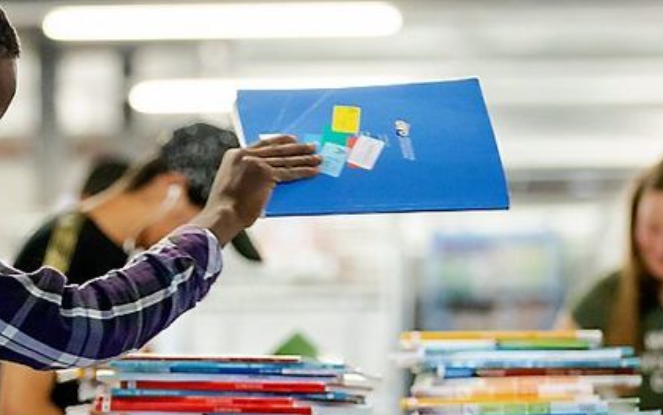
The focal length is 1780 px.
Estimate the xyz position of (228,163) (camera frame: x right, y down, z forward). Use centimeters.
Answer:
(-16, -7, 272)

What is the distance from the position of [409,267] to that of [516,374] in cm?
833

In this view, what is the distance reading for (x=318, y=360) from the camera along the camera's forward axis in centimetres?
313

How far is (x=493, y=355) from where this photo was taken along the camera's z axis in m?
3.25

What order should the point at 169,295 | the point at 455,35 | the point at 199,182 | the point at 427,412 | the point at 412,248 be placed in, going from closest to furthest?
1. the point at 169,295
2. the point at 427,412
3. the point at 199,182
4. the point at 412,248
5. the point at 455,35

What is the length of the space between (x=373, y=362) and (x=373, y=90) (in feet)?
23.1

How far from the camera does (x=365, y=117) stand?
9.57 feet

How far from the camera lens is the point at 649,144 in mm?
14660

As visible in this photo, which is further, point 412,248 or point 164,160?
point 412,248

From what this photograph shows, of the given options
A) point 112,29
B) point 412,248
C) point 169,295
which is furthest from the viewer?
point 412,248

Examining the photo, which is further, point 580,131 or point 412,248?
point 580,131

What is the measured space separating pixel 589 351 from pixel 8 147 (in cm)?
1582

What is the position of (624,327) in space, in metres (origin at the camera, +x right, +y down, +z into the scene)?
(0.76, 0.31, 4.62)

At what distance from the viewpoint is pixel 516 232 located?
37.6ft

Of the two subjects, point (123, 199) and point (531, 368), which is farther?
point (123, 199)

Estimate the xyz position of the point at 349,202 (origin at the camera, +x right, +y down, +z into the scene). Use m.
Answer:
(0.03, -0.01, 2.82)

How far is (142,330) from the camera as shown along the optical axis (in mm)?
2426

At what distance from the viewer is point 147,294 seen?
2442 millimetres

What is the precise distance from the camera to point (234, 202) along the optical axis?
8.81 ft

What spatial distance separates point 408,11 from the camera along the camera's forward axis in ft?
45.3

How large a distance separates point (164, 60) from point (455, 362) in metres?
13.5

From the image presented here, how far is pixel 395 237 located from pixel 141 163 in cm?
591

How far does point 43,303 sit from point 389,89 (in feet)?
2.77
